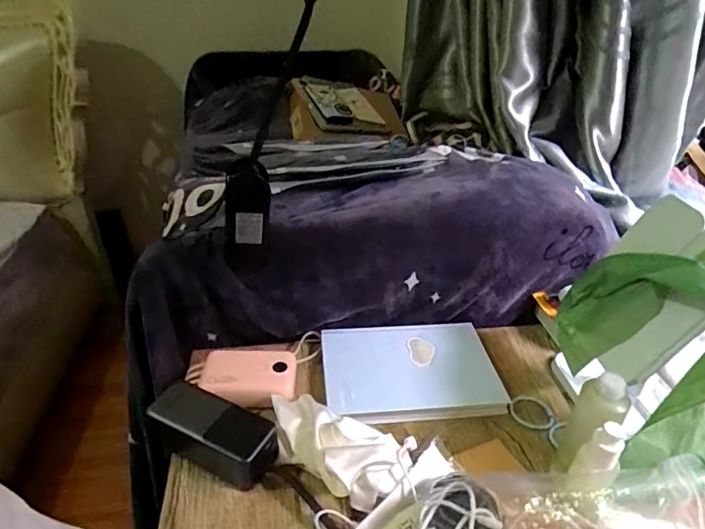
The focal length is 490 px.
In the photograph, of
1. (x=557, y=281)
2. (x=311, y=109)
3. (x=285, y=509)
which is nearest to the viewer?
(x=285, y=509)

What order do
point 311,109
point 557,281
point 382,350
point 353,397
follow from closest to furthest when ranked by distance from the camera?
point 353,397 → point 382,350 → point 557,281 → point 311,109

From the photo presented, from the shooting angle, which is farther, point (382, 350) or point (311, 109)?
point (311, 109)

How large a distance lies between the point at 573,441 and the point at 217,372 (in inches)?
14.87

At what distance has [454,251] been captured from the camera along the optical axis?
619 mm

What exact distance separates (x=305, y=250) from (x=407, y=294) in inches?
6.03

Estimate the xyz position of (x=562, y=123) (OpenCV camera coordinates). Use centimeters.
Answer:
(37.8, -25.3, 87.7)

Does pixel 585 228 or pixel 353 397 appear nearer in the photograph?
pixel 353 397

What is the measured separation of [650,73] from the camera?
76.3 cm

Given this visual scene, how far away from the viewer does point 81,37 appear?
5.549ft

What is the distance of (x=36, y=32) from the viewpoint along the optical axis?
155.4 centimetres

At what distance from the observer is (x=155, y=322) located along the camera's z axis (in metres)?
0.604

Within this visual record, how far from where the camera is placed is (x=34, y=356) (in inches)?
52.52

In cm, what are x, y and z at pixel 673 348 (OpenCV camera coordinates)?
(30.0, 7.9, 45.6)

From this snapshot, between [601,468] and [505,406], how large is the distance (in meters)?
0.157

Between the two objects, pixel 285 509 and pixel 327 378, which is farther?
pixel 327 378

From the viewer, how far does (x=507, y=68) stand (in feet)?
2.622

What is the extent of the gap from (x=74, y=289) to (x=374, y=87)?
1146mm

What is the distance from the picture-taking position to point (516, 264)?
66.1 centimetres

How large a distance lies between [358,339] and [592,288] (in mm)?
288

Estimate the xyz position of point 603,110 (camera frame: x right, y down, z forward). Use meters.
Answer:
(0.424, -0.260, 0.822)

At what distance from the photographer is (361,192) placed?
749 millimetres

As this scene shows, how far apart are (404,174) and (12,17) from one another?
1506 mm
